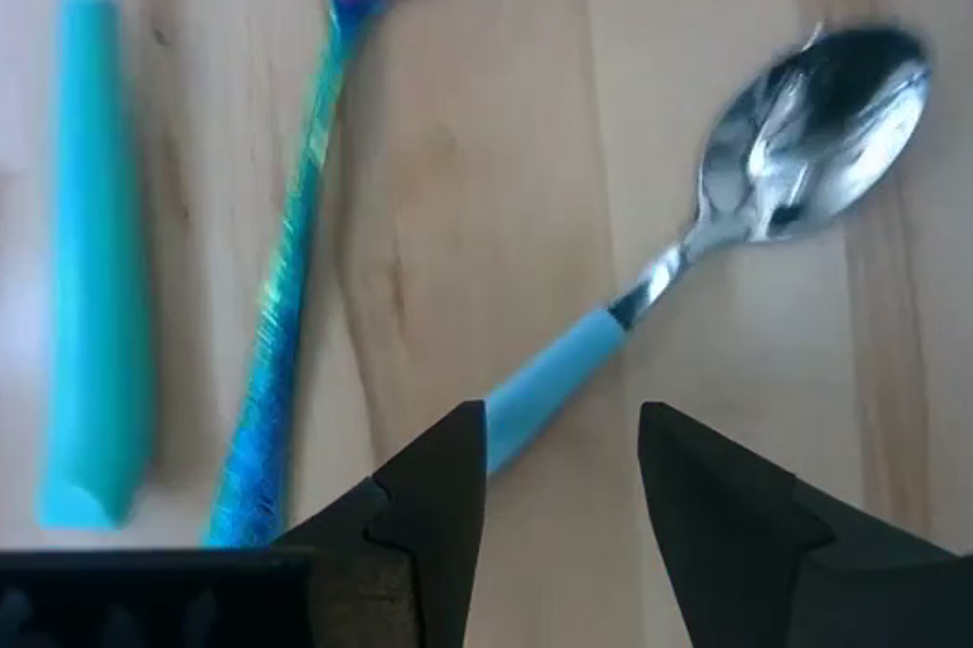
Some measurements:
remaining stroke from the gripper tips to the light blue handle at (553, 380) (millimetres): 7
the light blue handle at (553, 380) offset from gripper (L/R) (millimetres): left by 2
